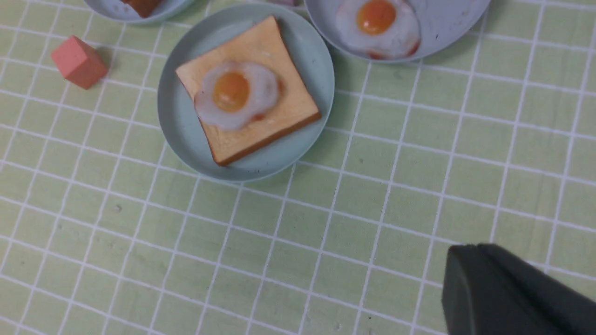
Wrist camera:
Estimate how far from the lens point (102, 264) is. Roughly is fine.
It's about 0.45 metres away.
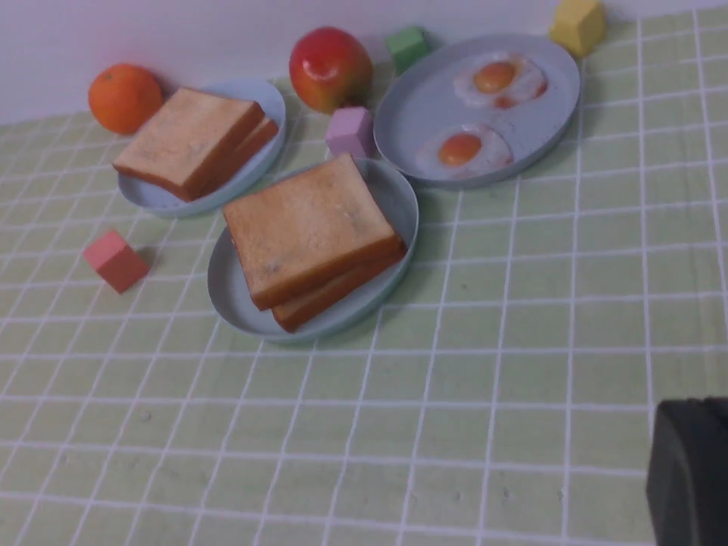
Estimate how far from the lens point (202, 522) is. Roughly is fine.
It's about 0.47 metres away.
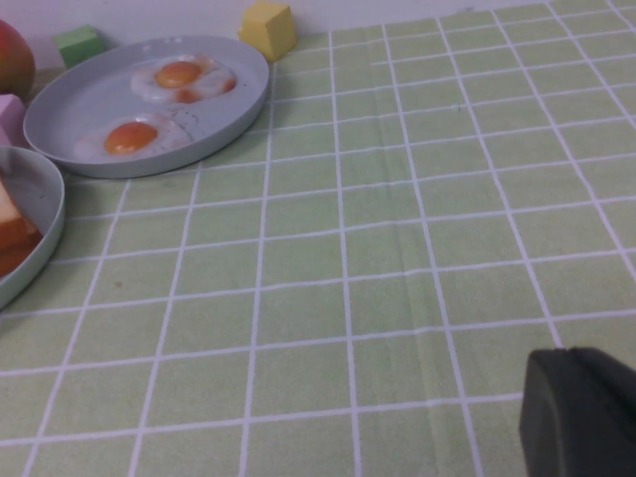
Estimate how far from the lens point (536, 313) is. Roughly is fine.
It's about 0.28 metres away.
